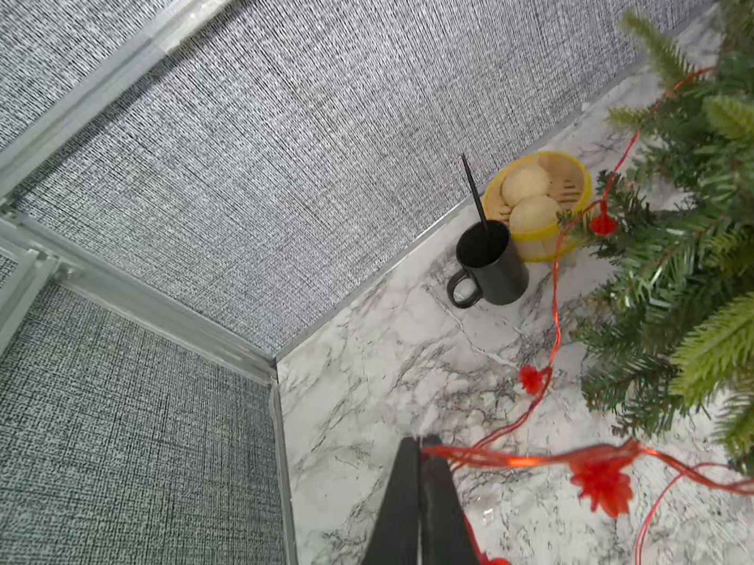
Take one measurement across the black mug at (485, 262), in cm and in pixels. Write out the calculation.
True span: about 10.5 cm
Edges: (482, 224), (489, 301)
Apparent span = sqrt((489 - 482)^2 + (301 - 224)^2) = 77 px
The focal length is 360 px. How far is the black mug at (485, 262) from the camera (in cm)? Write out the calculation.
Depth = focal length * true span / apparent span = 360 * 10.5 / 77 = 49.1 cm
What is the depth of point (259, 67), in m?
0.495
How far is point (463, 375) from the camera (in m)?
0.497
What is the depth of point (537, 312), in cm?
49.5
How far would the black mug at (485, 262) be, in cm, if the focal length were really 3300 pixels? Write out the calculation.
Depth = focal length * true span / apparent span = 3300 * 10.5 / 77 = 450.0 cm
